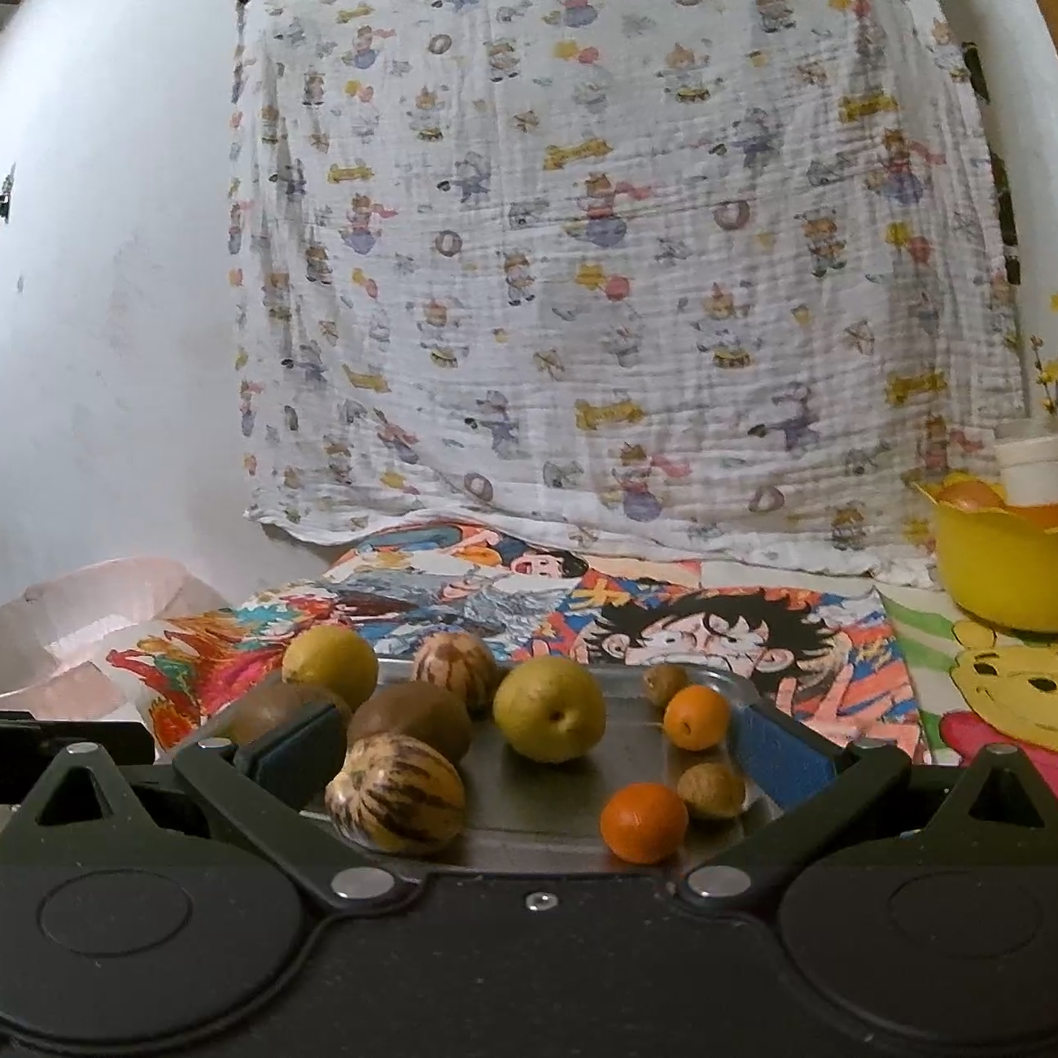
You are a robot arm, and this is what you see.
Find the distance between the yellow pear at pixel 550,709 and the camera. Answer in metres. About 0.273 m
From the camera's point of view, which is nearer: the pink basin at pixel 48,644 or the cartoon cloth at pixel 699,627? The cartoon cloth
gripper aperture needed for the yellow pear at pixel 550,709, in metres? About 0.054 m
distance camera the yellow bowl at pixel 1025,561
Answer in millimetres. About 341 mm
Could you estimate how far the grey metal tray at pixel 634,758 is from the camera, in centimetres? About 29.9 cm
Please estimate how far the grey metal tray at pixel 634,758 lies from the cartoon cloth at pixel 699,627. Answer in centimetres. About 16.8 cm
